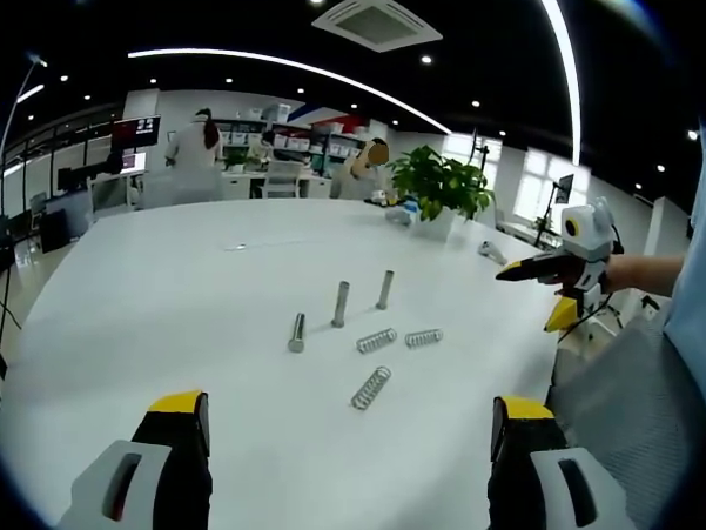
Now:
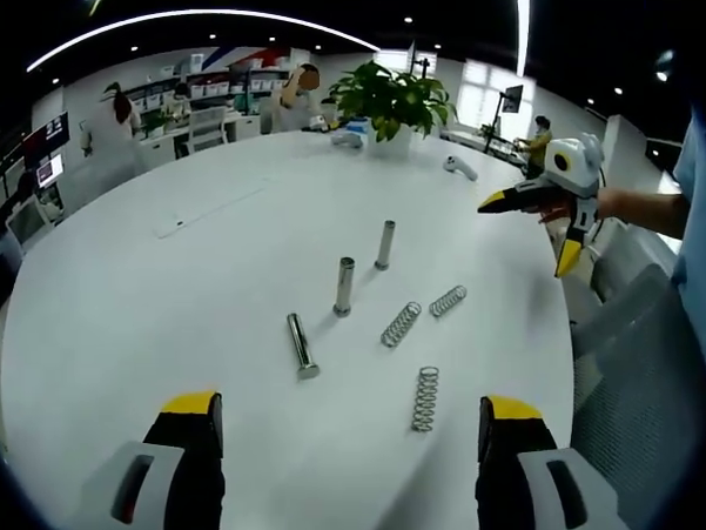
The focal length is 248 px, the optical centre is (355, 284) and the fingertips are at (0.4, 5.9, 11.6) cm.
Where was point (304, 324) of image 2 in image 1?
[306, 322]
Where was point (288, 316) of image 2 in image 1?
[298, 314]
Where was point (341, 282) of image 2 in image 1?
[339, 302]
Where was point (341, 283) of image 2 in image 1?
[339, 303]
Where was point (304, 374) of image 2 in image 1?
[292, 346]
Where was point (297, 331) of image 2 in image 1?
[299, 324]
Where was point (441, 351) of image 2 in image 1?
[401, 367]
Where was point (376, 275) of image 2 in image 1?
[373, 311]
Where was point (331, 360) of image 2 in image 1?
[316, 349]
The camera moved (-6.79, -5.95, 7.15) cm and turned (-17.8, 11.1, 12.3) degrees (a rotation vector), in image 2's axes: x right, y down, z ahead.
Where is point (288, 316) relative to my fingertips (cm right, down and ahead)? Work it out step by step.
In image 1: (298, 314)
Lens distortion: small
Without the rotation = (298, 314) rotated by (17.8, -11.1, -12.3) degrees = (244, 254)
Shift in y = 254 − 316 = -62 px
Pixels from centre = 254 − 284 = -30 px
Depth = (focal length × move down − pixels from centre × move ahead) / shift = (248 × (-5.95) − (-30) × 7.15) / (-62) = (-1475.6 − (-214.5)) / (-62) = -1261.1 / (-62) = 20.3 cm
Right of the camera ≈ -5.6 cm
Down from the camera ≈ 2.8 cm
From the fingertips = (right, down, depth) − fingertips = (-5.6, 2.8, 20.3) − (0.4, 5.9, 11.6) = (-6.0, -3.1, 8.7) cm
Would the fingertips close on that exact spot? no
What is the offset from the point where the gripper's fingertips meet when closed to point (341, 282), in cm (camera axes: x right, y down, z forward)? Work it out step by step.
In image 1: (339, 302)
Lens distortion: small
Without the rotation = (339, 302) rotated by (17.8, -11.1, -12.3) degrees = (284, 232)
Shift in x = 284 − 341 = -57 px
Pixels from centre = 284 − 355 = -71 px
Depth = (focal length × move right − pixels from centre × move ahead) / shift = (248 × (-6.79) − (-71) × 7.15) / (-57) = (-1683.92 − (-507.65)) / (-57) = -1176.27 / (-57) = 20.6 cm
Right of the camera = (x − centre x) × depth / focal length = (341 − 355) × 20.6 / 248 = -1.2 cm
Down from the camera = (y − centre y) × depth / focal length = (282 − 284) × 20.6 / 248 = -0.2 cm
From the fingertips = (right, down, depth) − fingertips = (-1.2, -0.2, 20.6) − (0.4, 5.9, 11.6) = (-1.6, -6.1, 9.0) cm
Would the fingertips close on that exact spot? no
